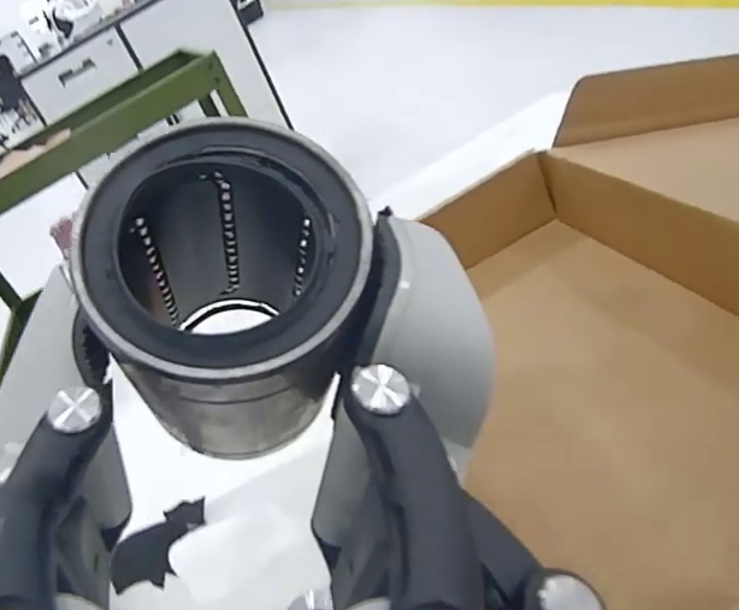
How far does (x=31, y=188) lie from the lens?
830 mm

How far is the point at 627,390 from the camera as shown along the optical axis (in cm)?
36.8

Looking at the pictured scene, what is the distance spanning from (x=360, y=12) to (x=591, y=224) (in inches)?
159.95

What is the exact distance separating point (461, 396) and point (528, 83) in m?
2.247

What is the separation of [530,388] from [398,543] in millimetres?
335

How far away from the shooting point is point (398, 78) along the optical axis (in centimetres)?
271.8

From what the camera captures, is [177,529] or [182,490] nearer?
[177,529]

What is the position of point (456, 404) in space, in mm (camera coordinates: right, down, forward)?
(14, 17, 104)

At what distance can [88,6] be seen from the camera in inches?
187.29

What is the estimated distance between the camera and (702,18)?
1981 millimetres

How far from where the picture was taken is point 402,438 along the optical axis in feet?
0.283

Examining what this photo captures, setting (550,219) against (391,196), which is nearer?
(550,219)

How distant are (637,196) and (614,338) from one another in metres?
0.092

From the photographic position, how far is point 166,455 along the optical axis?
479 mm

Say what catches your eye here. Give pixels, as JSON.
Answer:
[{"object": "dark metal tube", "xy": [229, 404]}]

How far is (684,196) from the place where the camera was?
373mm

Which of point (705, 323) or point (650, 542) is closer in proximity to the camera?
point (650, 542)

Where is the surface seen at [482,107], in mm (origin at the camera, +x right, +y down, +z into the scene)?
(386, -704, 2140)
